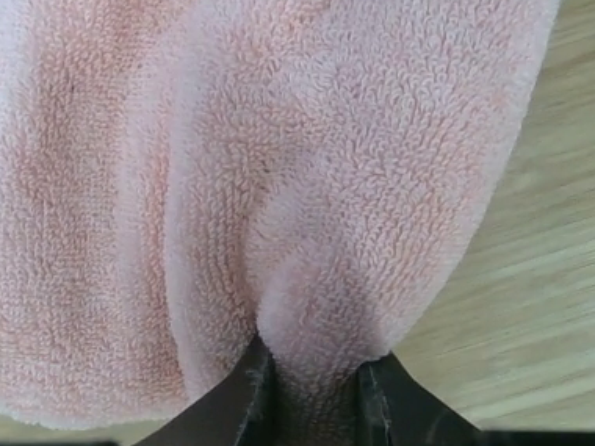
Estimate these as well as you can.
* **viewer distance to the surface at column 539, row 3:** 123 mm
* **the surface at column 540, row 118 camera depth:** 148 mm
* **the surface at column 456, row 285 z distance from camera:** 154 mm
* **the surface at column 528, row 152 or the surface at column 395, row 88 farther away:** the surface at column 528, row 152
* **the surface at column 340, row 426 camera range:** 127 mm
